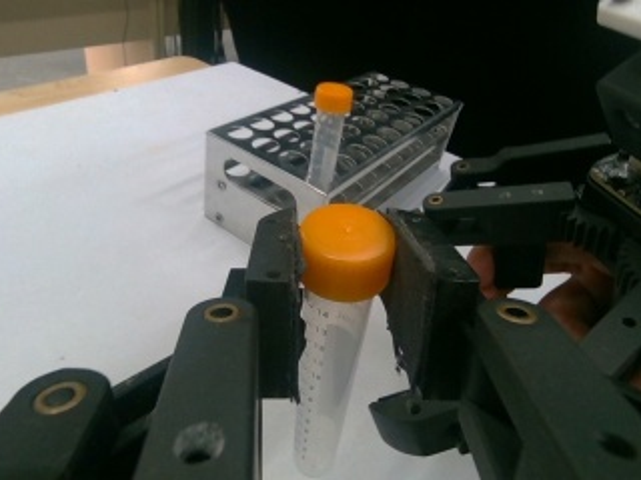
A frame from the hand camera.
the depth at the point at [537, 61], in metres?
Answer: 0.905
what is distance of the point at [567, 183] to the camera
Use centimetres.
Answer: 15.5
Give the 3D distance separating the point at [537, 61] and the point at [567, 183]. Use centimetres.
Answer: 89.8
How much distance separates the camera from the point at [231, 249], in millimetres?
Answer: 319
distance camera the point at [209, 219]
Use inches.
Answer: 13.4
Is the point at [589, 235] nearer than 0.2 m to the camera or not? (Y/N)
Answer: Y
